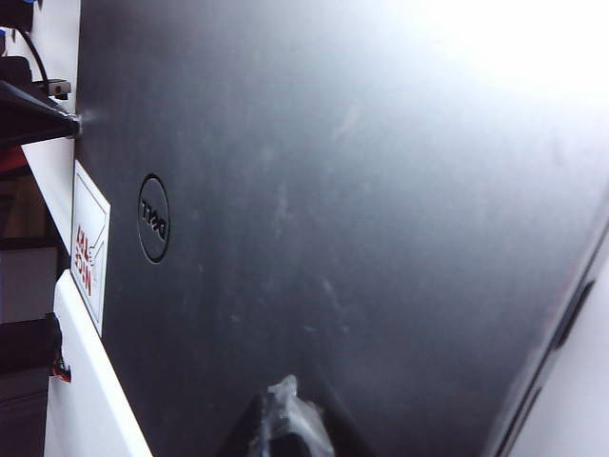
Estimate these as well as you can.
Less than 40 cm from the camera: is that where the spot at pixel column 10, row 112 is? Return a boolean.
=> True
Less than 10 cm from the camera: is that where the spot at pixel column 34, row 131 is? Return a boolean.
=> False
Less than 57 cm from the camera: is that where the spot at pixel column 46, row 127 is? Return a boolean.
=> True
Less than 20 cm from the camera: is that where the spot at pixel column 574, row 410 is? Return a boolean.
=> True
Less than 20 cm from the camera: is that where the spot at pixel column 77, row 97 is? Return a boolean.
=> False
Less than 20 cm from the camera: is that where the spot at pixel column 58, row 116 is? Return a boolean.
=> False
